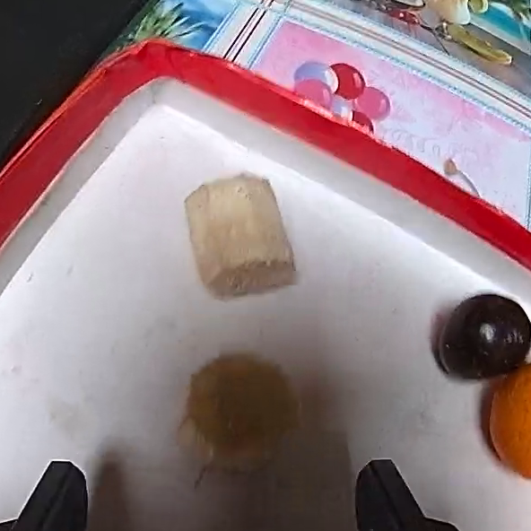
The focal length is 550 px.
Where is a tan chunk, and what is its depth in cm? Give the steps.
Location: (235, 223)
Edges: (192, 246), (284, 226)
Apparent size = √((284 - 192)² + (246 - 226)²) = 94 px
Real size ≈ 2.5 cm
Distance from the camera = focal length × real size / apparent size = 550 × 2.5 / 94 = 14.6 cm
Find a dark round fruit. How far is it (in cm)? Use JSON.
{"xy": [483, 336], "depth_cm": 14.3}
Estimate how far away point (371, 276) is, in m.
0.170
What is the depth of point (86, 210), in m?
0.167
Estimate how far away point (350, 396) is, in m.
0.156
